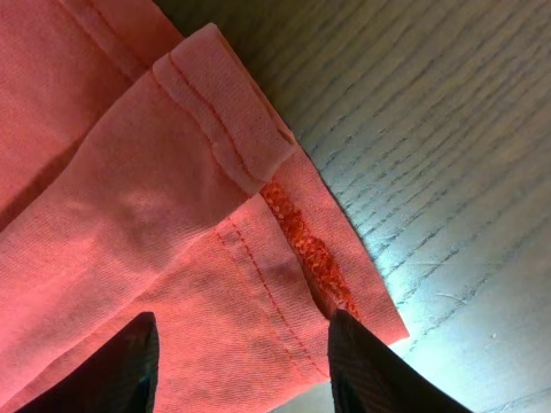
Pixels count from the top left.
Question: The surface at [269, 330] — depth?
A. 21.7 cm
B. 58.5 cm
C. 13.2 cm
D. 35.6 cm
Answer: C

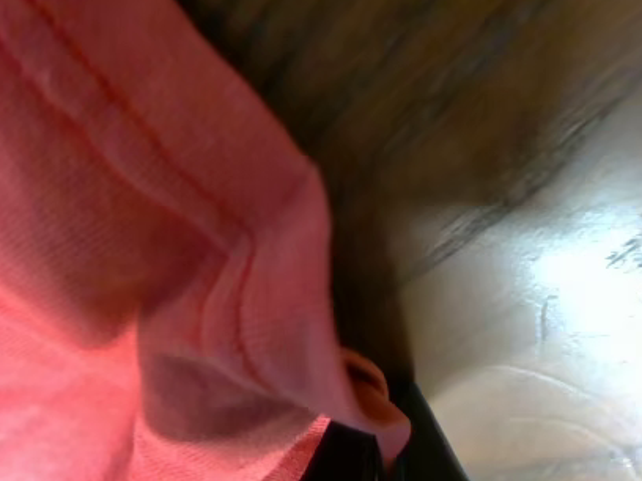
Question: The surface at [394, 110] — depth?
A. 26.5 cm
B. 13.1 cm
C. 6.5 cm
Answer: C

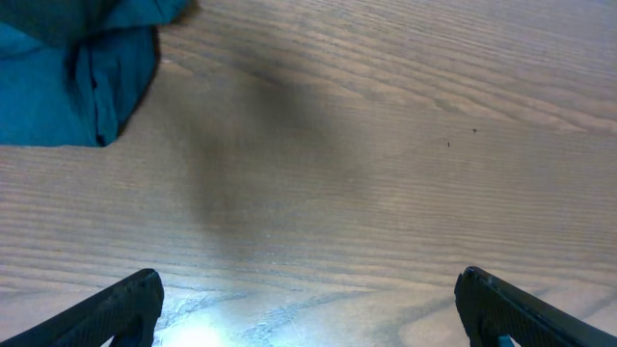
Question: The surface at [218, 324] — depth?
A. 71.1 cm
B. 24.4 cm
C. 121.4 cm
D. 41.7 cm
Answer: B

